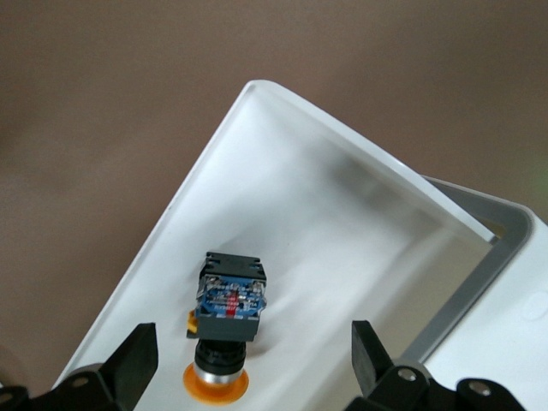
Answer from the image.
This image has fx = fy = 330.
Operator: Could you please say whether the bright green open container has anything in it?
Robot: The container is white, not green; it holds one item.
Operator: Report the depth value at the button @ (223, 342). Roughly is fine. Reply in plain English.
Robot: Approximately 7 inches.
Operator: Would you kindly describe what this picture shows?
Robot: A push-button switch with an orange end lies in an open white drawer-like container against a brown background, with two black gripper fingers at the bottom edge.
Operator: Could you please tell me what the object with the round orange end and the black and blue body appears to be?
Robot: A push-button switch
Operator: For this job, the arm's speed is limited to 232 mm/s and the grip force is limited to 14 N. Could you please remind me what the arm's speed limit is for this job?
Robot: 232 mm/s
